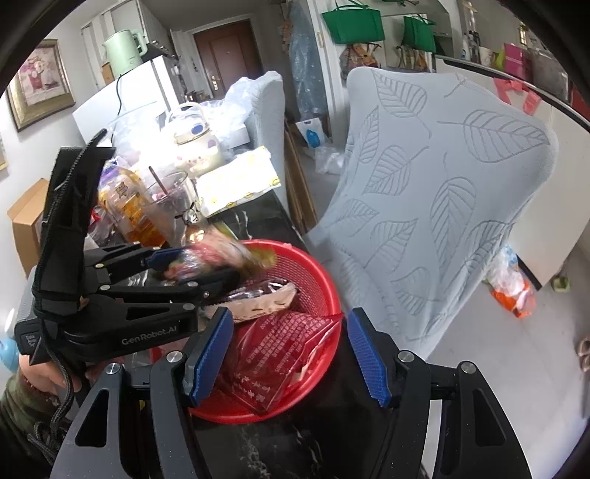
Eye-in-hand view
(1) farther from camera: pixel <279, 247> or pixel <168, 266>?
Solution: Pixel <279, 247>
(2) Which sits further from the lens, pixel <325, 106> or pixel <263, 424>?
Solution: Pixel <325, 106>
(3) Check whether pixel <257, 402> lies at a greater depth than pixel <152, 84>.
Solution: No
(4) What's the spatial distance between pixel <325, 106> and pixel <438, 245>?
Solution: 71.2 inches
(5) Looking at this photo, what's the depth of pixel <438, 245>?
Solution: 12.2 inches
